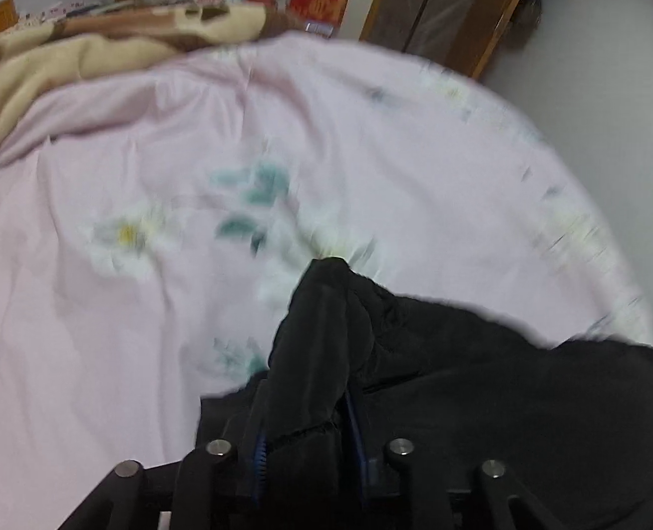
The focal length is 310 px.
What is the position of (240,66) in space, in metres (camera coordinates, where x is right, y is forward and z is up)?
(-0.151, 0.473, 0.374)

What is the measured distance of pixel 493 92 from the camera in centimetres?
189.7

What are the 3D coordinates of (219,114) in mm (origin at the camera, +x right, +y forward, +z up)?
(-138, 362, 205)

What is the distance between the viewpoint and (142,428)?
15.7cm

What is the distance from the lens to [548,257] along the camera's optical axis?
14.72 inches

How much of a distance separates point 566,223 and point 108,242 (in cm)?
67.0

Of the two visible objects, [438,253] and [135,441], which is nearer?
[135,441]

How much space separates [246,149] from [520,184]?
46.4 cm

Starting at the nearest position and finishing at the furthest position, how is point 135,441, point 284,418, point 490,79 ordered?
point 284,418 → point 135,441 → point 490,79

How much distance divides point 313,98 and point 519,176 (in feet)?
1.299

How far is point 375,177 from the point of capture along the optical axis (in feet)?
1.145

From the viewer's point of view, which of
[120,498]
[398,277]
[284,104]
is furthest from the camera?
[284,104]

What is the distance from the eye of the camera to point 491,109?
0.747m

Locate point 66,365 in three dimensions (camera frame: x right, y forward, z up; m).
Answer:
(-0.195, 0.161, -0.067)

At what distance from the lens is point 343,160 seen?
350 mm

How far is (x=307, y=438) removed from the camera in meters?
0.082

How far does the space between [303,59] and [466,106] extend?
43.6 centimetres

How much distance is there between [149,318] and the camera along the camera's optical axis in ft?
0.651

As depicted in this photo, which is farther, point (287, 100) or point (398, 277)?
point (287, 100)

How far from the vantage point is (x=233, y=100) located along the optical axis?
394 millimetres

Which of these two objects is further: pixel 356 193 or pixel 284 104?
pixel 284 104

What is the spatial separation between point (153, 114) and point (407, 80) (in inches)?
23.66

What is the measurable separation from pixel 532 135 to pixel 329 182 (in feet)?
2.518
